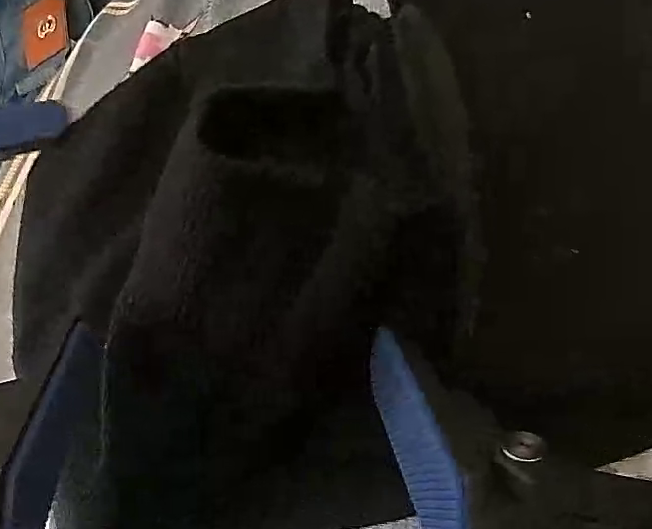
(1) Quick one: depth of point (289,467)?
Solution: I'd say 5.6 in.
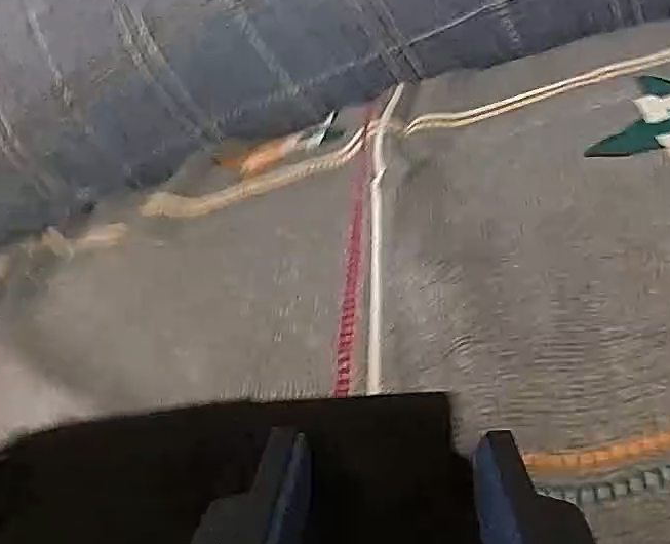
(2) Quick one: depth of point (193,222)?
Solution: I'd say 13.8 in.
